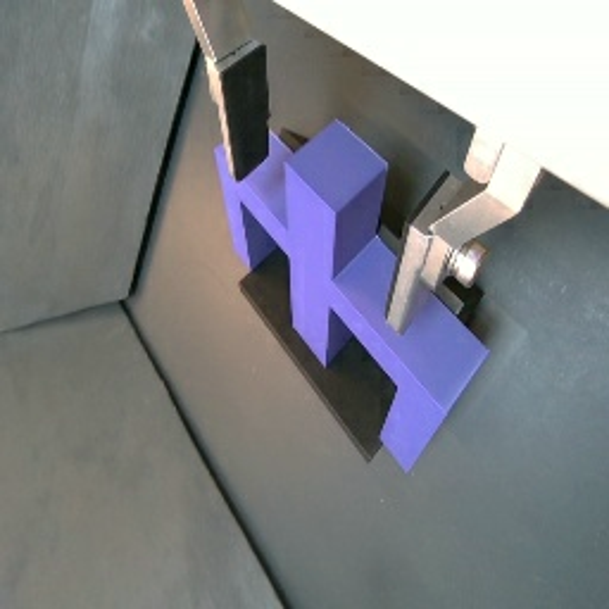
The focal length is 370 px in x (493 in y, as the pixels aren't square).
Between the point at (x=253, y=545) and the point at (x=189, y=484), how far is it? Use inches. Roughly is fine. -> Close to 3 in.
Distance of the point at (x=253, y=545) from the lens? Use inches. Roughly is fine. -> Approximately 12 in.
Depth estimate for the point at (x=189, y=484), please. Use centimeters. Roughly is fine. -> Somewhere near 33 cm.
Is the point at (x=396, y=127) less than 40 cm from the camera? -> Yes.
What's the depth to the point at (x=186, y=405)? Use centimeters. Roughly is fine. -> It's 36 cm away.
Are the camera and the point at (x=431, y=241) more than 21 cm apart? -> No.
